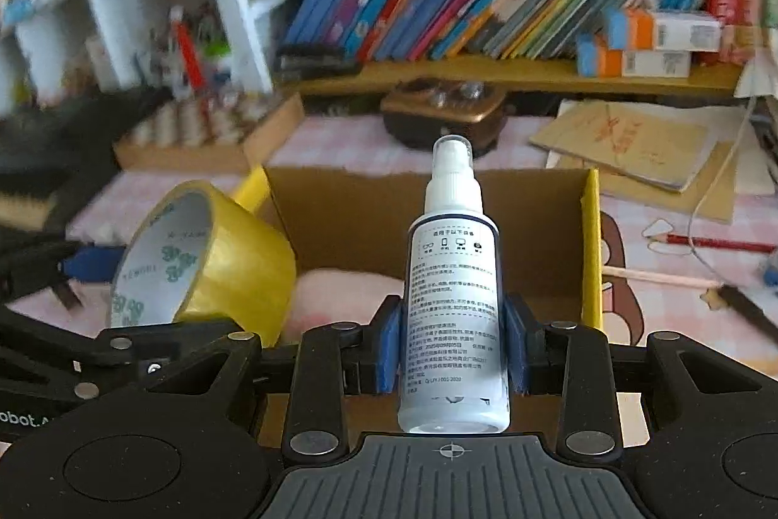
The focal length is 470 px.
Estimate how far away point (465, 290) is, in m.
0.124
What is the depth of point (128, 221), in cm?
50.5
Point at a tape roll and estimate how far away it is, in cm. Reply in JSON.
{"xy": [225, 259], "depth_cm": 15.0}
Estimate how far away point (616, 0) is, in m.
0.556
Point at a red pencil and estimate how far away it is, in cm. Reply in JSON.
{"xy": [711, 244], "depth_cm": 36.8}
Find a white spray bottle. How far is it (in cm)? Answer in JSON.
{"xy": [456, 305], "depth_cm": 12.1}
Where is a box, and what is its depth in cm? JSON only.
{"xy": [590, 235], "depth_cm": 24.3}
